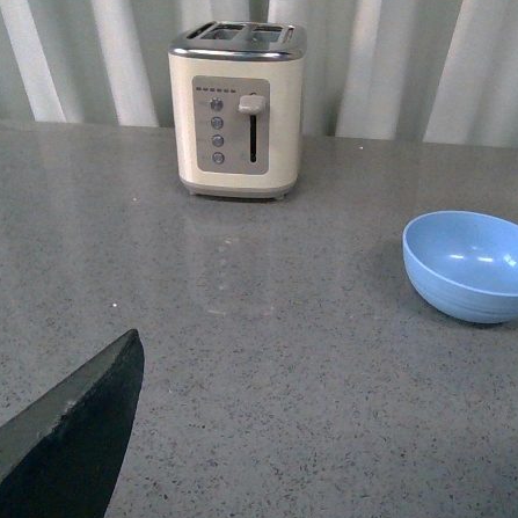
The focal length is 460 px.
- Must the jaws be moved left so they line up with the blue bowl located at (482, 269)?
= no
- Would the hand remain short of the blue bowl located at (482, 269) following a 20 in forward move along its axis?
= no
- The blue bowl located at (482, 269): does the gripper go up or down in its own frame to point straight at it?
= down
